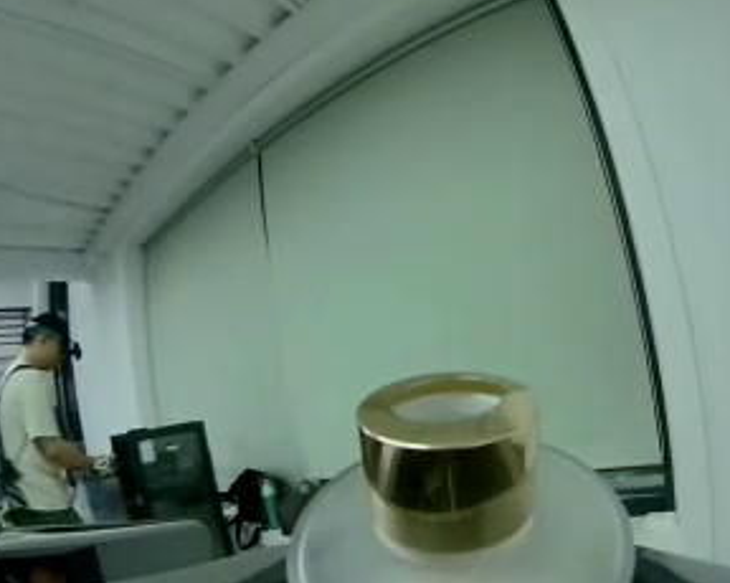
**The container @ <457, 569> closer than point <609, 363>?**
Yes.

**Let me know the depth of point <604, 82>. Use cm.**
102.4 cm.

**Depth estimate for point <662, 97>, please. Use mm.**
901 mm.

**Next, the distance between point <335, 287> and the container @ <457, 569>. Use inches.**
73.3 in.

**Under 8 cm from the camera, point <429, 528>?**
Yes.

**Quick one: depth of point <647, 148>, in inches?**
36.3 in.

